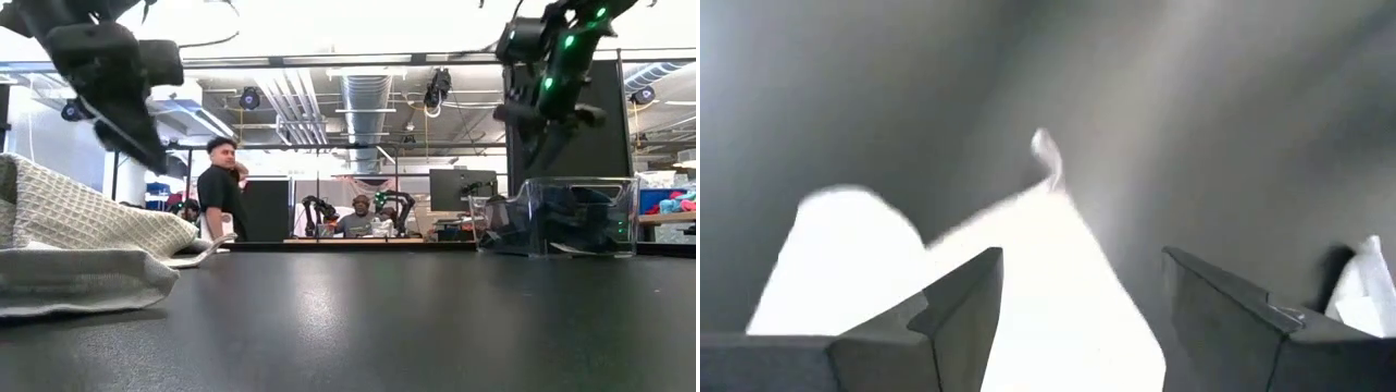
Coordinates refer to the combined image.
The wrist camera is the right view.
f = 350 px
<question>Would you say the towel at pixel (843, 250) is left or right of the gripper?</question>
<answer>Left.</answer>
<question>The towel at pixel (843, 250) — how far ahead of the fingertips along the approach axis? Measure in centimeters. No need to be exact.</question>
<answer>Approximately 8 centimeters.</answer>
